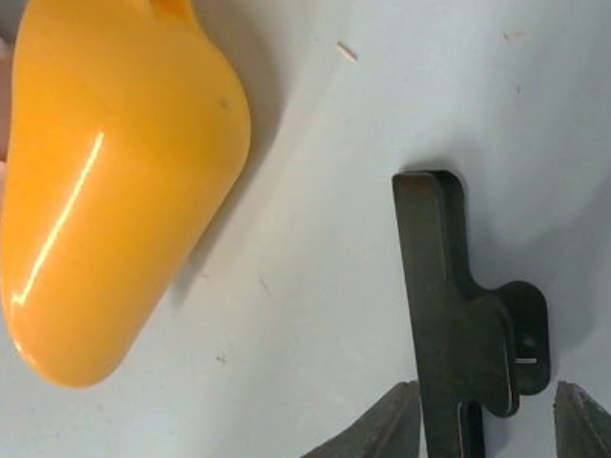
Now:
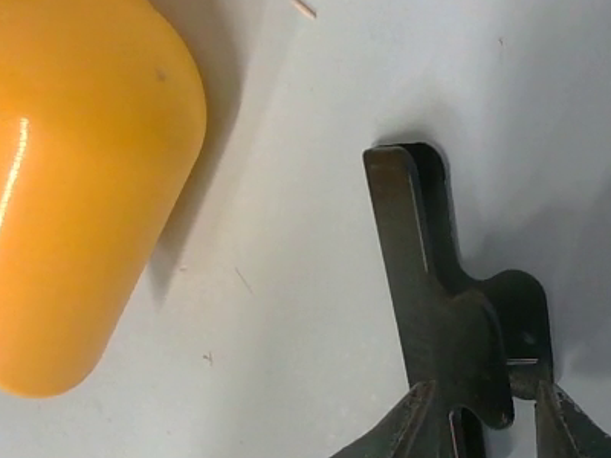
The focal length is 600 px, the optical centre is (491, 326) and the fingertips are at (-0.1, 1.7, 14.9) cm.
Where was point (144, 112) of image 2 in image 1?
[206, 134]
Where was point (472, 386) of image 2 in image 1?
[485, 382]
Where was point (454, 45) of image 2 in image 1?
[478, 91]
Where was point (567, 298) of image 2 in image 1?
[564, 306]
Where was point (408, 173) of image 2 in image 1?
[435, 194]
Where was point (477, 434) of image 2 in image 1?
[478, 427]
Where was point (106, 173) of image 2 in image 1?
[166, 184]
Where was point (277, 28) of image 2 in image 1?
[320, 67]
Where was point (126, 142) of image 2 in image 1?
[187, 159]
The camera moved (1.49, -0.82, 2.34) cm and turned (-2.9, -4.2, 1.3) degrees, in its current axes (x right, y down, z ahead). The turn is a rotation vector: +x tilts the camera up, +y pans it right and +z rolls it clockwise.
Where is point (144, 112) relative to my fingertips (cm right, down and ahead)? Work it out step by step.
Same point in image 1: (206, 134)
Lens distortion: small
Without the rotation = (206, 134) rotated by (2.9, 4.2, -1.3) degrees = (249, 113)
Shift in x = 249 - 144 = 105 px
Pixels from centre = 249 - 491 = -242 px
Depth = (focal length * move right - pixels from centre * move ahead) / shift = (600 * 1.49 - (-242) * 2.34) / 105 = (894 - (-566.28)) / 105 = 1460.28 / 105 = 13.9 cm
Right of the camera ~ -8.2 cm
Down from the camera ~ -5.0 cm
Offset = (right, down, depth) - fingertips = (-8.2, -5.0, 13.9) - (-0.1, 1.7, 14.9) = (-8.1, -6.7, -1.0) cm
Between the fingers? no
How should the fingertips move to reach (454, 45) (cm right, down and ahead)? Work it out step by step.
Same point in image 1: (478, 91)
Lens distortion: small
Without the rotation = (478, 91) rotated by (2.9, 4.2, -1.3) degrees = (516, 55)
Shift in x = 516 - 454 = 62 px
Pixels from centre = 516 - 491 = 25 px
Depth = (focal length * move right - pixels from centre * move ahead) / shift = (600 * 1.49 - 25 * 2.34) / 62 = (894 - 58.5) / 62 = 835.5 / 62 = 13.5 cm
Right of the camera = (x - centre x) * depth / focal length = (454 - 491) * 13.5 / 600 = -0.8 cm
Down from the camera = (y - centre y) * depth / focal length = (45 - 326) * 13.5 / 600 = -6.3 cm
Offset = (right, down, depth) - fingertips = (-0.8, -6.3, 13.5) - (-0.1, 1.7, 14.9) = (-0.7, -8.0, -1.4) cm
Between the fingers? no
